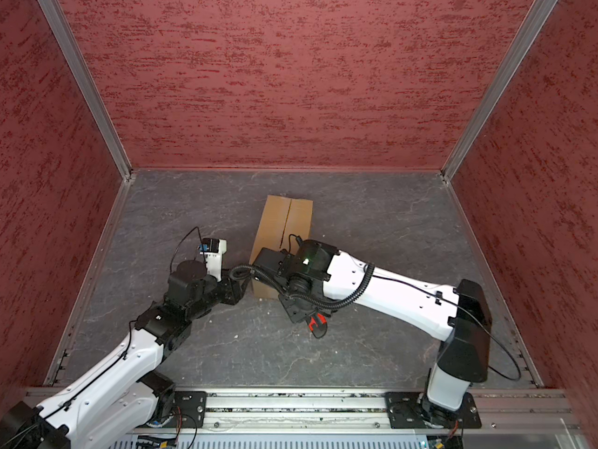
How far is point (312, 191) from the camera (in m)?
1.173
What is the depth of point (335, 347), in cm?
84.6
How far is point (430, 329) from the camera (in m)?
0.463
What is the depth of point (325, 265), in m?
0.515
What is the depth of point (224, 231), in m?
1.070
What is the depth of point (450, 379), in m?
0.552
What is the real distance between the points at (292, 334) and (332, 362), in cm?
11.8
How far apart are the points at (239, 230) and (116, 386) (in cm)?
62.0
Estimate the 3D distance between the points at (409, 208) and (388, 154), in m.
0.211
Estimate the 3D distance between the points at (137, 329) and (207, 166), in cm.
77.0
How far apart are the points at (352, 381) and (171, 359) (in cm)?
44.2
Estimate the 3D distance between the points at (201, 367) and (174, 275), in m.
0.331
